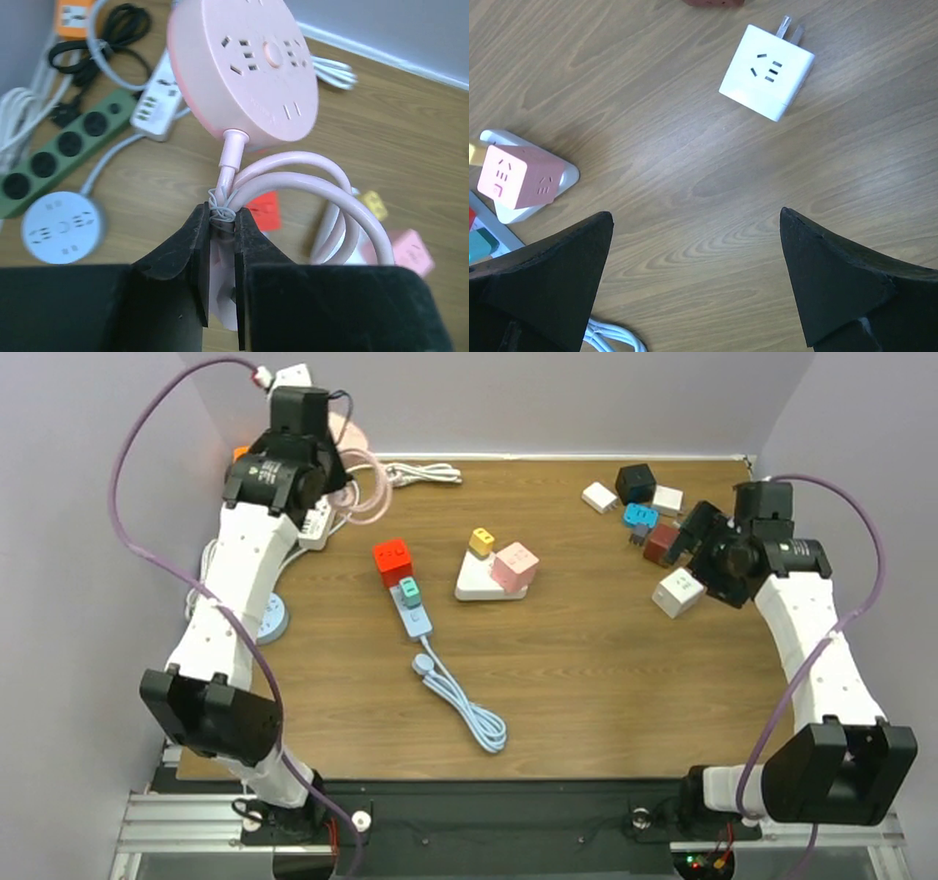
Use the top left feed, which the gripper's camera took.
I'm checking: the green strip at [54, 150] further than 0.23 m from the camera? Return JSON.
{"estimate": true}
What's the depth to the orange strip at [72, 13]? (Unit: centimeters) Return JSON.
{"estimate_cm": 41.6}
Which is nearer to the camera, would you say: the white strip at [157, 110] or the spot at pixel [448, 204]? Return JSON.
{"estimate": "white strip at [157, 110]"}
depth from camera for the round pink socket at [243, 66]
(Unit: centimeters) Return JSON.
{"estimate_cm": 13.4}
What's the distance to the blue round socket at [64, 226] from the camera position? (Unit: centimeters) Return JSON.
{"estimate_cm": 39.1}
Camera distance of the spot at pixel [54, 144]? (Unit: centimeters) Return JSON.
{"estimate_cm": 39.9}
